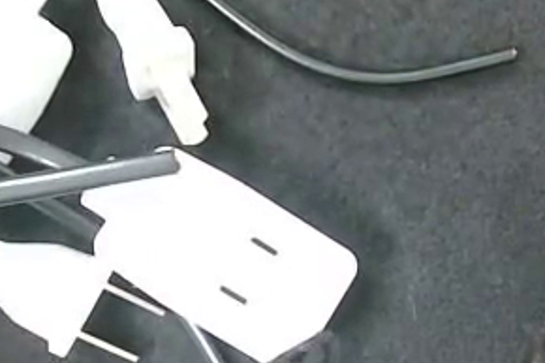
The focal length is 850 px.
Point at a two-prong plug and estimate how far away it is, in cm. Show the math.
Position in the image: (17, 281)
Edges: (10, 319), (61, 245)
Apparent span = sqrt((61 - 10)^2 + (319 - 245)^2) = 90 px
Real span: about 1.9 cm
Distance from the camera = focal length * real span / apparent span = 850 * 1.9 / 90 = 17.9 cm
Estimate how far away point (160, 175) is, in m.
0.172
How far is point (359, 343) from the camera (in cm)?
19.7
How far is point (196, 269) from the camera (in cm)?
17.6
